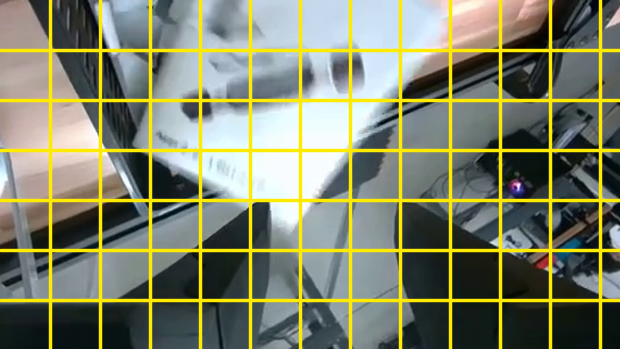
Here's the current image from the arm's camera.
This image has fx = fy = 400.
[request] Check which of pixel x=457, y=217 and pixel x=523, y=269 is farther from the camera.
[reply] pixel x=457, y=217
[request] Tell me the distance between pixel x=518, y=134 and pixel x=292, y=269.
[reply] 7 feet
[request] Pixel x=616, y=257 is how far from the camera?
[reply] 10 feet
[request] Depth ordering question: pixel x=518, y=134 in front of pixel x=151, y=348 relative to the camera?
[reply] no
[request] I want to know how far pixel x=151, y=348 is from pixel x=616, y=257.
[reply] 13 feet
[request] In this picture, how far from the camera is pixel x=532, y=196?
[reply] 9 feet
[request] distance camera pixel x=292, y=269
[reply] 9 feet
